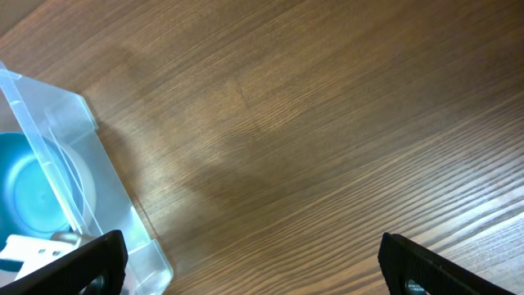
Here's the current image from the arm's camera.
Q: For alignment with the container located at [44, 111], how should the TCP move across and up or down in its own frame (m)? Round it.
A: The alignment correction needed for the container located at [44, 111] in the gripper frame is 0.27 m left and 0.03 m down.
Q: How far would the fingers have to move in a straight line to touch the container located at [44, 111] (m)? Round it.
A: The fingertips are 0.37 m from the container located at [44, 111].
